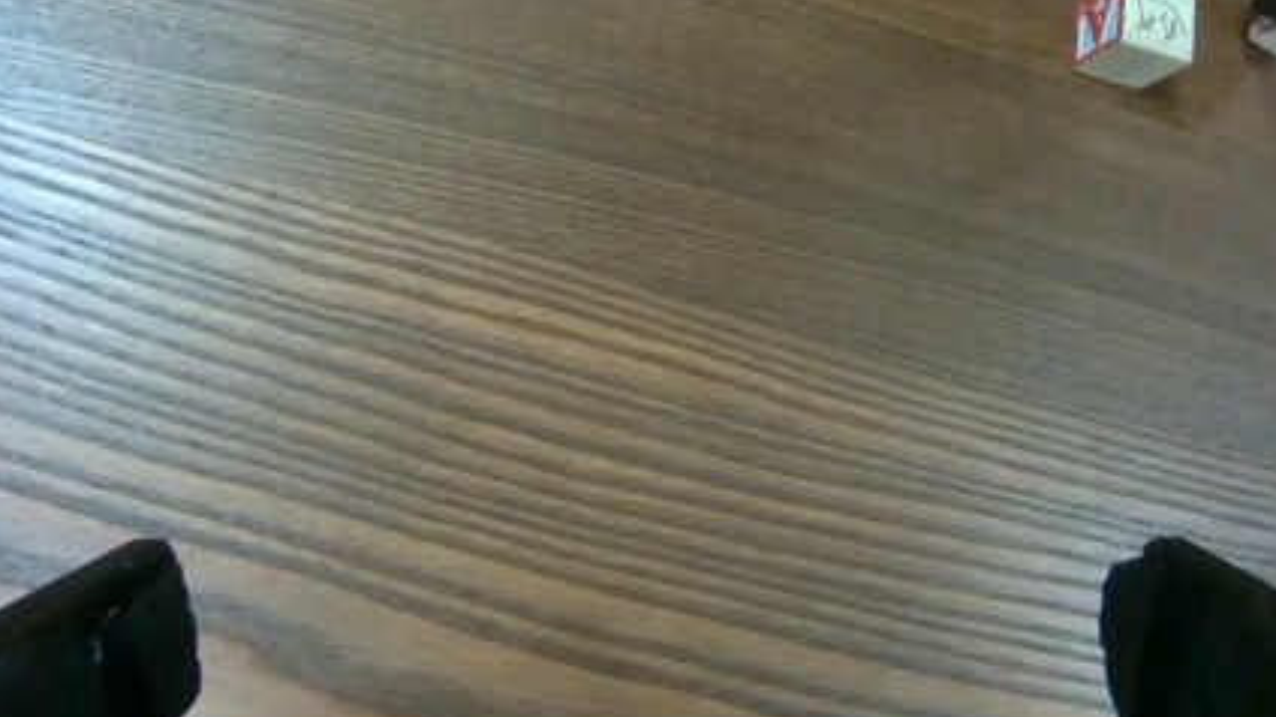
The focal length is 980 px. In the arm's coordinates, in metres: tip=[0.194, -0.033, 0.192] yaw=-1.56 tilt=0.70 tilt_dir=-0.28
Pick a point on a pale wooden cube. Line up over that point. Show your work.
Pale wooden cube: at (1139, 13)
Spot straight below the gripper: (495, 497)
Gap right in the picture: about 0.218 m
Gap up in the picture: about 0.169 m
Picture right, in the arm's axes = (cos(yaw), sin(yaw)) = (cos(-1.56), sin(-1.56)) = (0.011, -1.000)
Picture up, in the arm's axes = (-sin(yaw), cos(yaw)) = (1.000, 0.011)
Move = gap right * picture right + gap up * picture up = 0.218 * (0.011, -1.000) + 0.169 * (1.000, 0.011) = (0.171, -0.216) m
Goal = tip + move = (0.194, -0.033) + (0.171, -0.216) = (0.365, -0.249) m
Distance to move = sqrt(0.171^2 + (-0.216)^2) = 0.275 m
Already lined up (within 0.02 m)? 0.275 >= 0.02, so no
